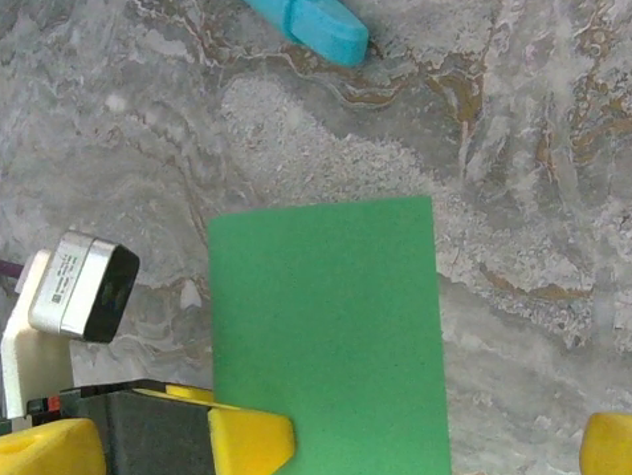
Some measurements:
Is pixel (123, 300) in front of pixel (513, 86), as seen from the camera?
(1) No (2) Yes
1
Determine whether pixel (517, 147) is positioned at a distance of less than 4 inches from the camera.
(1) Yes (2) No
2
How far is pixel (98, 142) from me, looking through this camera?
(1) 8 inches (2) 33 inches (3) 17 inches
3
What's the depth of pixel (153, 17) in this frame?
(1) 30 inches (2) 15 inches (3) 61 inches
2
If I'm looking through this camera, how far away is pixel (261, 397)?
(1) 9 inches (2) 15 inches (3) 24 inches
1
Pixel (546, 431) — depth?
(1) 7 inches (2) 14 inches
1
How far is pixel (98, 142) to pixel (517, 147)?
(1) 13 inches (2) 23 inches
1
